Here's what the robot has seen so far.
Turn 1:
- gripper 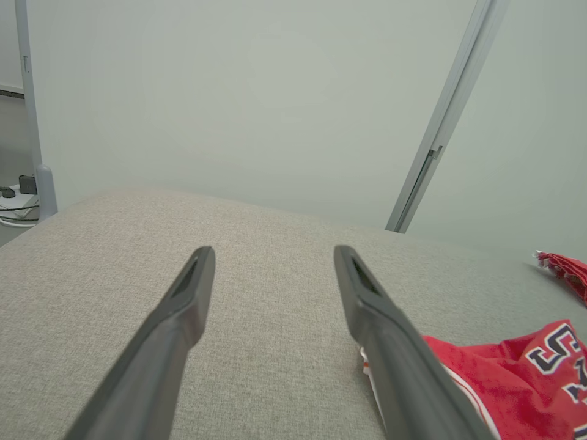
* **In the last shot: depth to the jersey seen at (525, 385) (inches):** 7.9
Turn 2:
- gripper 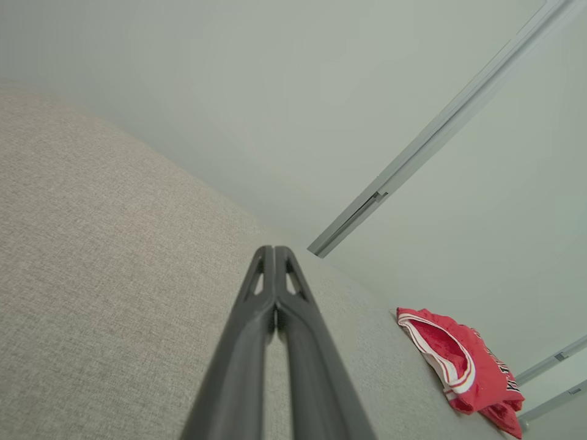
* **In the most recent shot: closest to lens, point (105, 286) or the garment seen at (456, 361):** point (105, 286)
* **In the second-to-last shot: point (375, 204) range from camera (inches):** 32.5
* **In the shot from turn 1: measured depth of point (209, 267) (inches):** 3.6
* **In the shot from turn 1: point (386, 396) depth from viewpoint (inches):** 2.5
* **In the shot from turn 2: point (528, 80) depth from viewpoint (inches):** 27.4
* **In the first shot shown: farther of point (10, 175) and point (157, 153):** point (10, 175)
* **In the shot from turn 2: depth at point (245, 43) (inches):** 24.1
